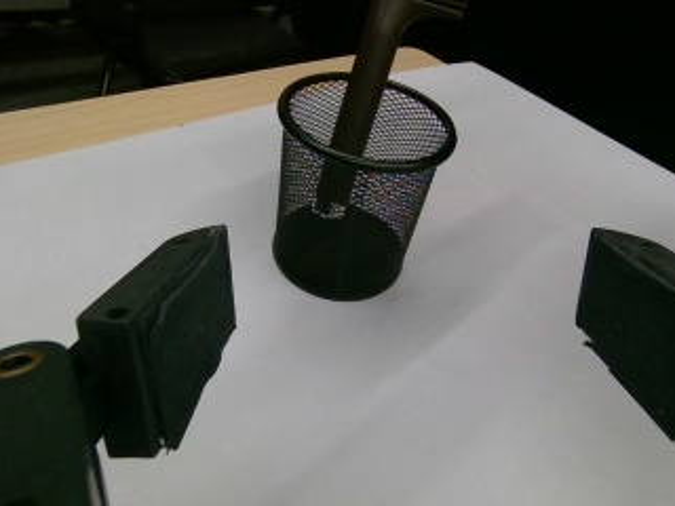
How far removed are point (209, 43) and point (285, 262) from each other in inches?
34.54

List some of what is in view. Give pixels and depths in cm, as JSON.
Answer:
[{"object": "cup", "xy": [363, 226], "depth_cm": 23.2}]

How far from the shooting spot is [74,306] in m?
0.243

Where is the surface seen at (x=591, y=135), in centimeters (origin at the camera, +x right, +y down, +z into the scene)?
(27.9, -12.9, 47.9)

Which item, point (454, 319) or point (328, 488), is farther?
point (454, 319)

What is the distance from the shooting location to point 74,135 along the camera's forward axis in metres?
0.375

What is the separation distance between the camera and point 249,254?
0.937ft

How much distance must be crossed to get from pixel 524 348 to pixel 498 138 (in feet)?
0.828

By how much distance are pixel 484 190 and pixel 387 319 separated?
0.169 m

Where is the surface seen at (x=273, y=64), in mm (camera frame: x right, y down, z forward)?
(-144, -430, 1057)

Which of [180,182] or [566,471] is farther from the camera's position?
[180,182]

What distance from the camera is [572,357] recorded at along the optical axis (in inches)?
10.38

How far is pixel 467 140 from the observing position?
427 mm

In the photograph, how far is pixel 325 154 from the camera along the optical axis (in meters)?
0.202

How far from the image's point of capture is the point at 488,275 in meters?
0.302

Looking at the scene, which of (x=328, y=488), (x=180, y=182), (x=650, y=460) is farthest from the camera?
(x=180, y=182)

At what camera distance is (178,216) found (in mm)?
301

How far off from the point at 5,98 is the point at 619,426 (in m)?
1.770
